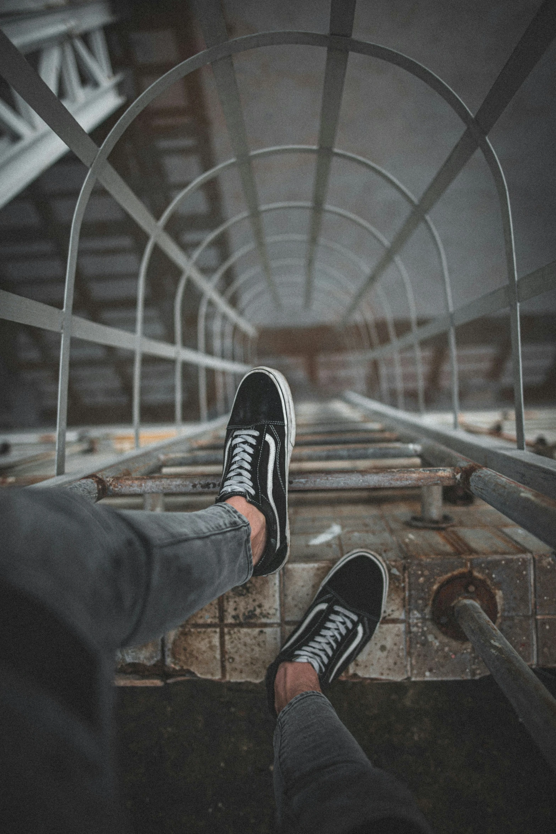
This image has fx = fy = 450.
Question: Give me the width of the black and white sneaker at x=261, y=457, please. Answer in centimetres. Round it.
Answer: roughly 9 cm

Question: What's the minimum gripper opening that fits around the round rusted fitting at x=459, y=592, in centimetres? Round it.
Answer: roughly 8 cm

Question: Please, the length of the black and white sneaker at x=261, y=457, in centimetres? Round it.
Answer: roughly 28 cm

